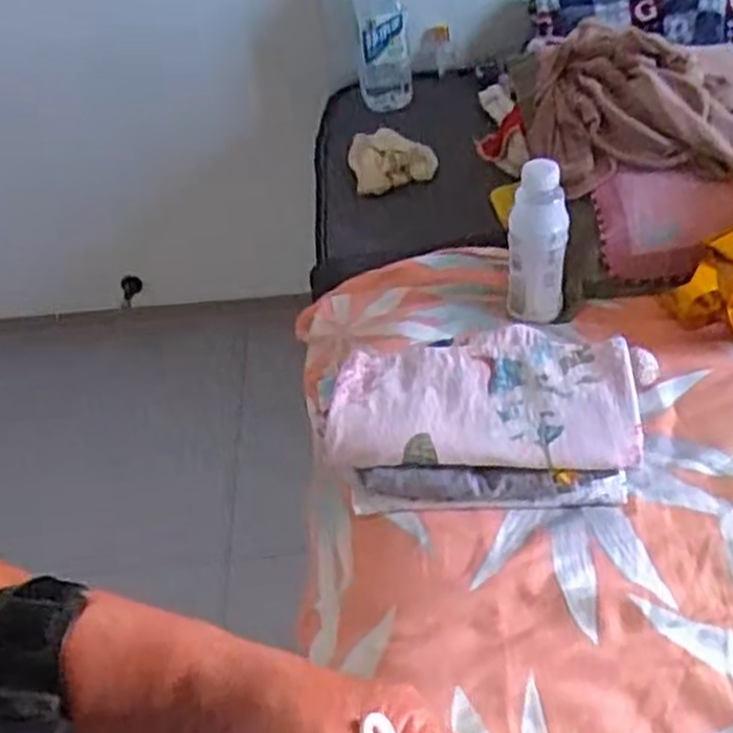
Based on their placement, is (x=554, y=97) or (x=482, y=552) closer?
(x=482, y=552)

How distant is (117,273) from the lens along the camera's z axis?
1.60 m

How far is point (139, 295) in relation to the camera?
1.62 meters

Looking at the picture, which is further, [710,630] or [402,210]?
[402,210]

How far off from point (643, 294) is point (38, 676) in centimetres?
78.1

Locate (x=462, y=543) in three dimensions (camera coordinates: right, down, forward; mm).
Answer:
(88, 161, 752)

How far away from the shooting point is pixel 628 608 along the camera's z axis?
0.71 meters

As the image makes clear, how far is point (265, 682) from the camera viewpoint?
33.4cm

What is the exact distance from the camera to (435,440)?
0.76m

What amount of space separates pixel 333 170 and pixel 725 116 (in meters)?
0.49

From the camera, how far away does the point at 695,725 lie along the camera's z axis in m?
0.65

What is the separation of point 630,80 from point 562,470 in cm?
46.5

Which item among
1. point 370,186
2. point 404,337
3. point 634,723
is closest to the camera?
point 634,723

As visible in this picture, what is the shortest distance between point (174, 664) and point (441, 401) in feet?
1.57

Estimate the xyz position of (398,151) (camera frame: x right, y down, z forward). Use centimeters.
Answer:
(4.5, -29.1, 114.8)

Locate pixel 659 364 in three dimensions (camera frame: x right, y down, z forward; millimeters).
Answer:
(305, -1, 856)

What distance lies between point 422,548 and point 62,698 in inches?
17.90

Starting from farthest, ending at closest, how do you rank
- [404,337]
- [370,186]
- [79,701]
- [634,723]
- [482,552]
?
1. [370,186]
2. [404,337]
3. [482,552]
4. [634,723]
5. [79,701]

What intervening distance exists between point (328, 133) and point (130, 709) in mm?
936

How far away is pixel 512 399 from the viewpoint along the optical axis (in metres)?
0.78

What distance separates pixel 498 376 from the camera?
2.612ft

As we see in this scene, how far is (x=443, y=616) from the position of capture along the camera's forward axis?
0.72 m
